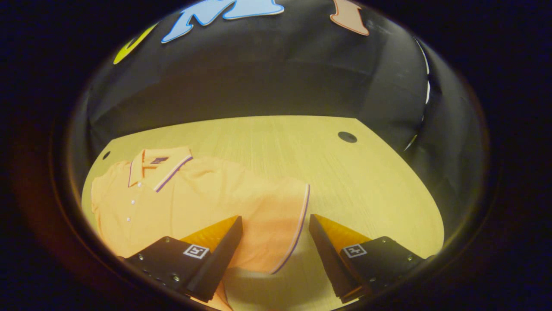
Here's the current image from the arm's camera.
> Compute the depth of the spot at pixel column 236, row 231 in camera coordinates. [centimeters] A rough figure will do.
12 cm
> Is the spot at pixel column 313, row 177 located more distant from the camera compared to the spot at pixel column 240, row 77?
no
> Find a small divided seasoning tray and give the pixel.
small divided seasoning tray not found
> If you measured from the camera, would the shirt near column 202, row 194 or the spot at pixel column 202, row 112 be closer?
the shirt near column 202, row 194
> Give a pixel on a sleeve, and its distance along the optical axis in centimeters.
column 280, row 220, 15 cm
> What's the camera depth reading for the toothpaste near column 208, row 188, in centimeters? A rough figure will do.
toothpaste not visible
